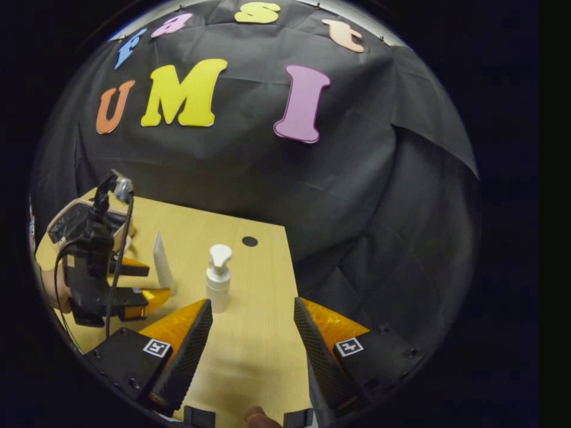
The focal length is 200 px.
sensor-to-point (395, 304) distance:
64.6 cm
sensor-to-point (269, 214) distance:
80.1 cm
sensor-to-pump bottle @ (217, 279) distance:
31.3 cm
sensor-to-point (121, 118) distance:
51.9 cm
